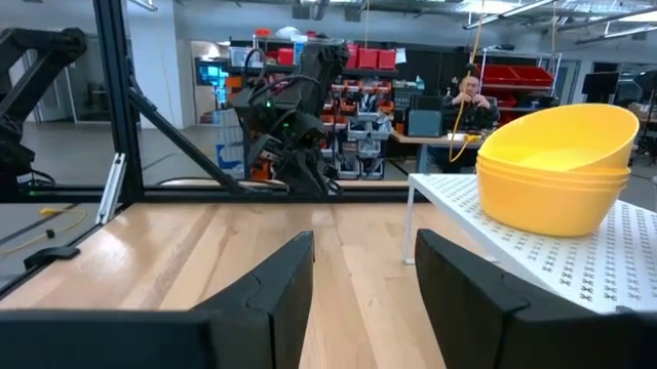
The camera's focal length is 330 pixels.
the spot at pixel (x=199, y=215) compared to the spot at pixel (x=609, y=278), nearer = the spot at pixel (x=609, y=278)
far object the spot at pixel (x=313, y=60) vs the spot at pixel (x=485, y=253) = the spot at pixel (x=313, y=60)
shallower of the spot at pixel (x=509, y=90) and the spot at pixel (x=75, y=350) = the spot at pixel (x=75, y=350)
the spot at pixel (x=92, y=67) camera range = 4489 mm
